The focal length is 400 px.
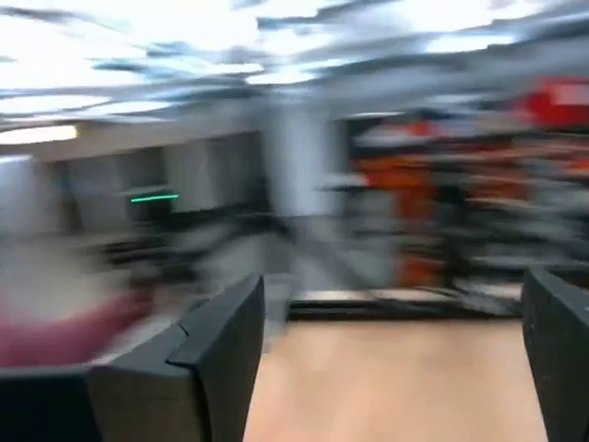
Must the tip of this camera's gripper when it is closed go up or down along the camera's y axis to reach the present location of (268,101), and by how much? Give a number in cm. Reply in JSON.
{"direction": "up", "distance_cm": 85.0}

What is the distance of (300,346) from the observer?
0.807 m

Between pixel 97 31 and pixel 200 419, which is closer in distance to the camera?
pixel 200 419

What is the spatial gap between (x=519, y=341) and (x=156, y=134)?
3.223 m

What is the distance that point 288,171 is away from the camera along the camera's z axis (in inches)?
107.04

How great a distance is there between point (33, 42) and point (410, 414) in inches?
142.15

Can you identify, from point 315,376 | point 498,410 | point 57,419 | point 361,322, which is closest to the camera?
point 57,419

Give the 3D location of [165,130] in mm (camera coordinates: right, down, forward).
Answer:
(-945, -664, 3031)

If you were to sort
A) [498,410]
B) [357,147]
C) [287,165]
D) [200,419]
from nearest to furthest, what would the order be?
[200,419] < [498,410] < [357,147] < [287,165]

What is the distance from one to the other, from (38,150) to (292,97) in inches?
79.72

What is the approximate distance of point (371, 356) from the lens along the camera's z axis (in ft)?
2.377

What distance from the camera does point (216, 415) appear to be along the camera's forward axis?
7.3 centimetres

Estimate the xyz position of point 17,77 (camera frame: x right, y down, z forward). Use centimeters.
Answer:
(-203.3, -105.6, 311.9)

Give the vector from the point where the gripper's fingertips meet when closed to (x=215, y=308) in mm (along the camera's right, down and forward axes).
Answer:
(-36, -1, -23)

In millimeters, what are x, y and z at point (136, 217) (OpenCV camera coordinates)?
(-1165, -23, 3079)

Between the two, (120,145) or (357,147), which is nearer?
(357,147)

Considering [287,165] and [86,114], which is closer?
[287,165]

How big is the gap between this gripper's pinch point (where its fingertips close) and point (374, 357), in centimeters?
66.4

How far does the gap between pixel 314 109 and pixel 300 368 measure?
223.5 cm

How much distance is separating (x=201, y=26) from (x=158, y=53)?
377mm

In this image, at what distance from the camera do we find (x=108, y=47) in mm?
3049

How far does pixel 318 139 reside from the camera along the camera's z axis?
2672 millimetres

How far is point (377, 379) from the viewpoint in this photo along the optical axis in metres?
0.641

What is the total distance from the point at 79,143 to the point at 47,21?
87.4cm

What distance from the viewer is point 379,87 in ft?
8.479

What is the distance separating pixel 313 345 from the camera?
0.804m

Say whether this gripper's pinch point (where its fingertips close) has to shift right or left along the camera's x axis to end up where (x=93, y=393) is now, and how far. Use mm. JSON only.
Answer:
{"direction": "left", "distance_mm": 40}
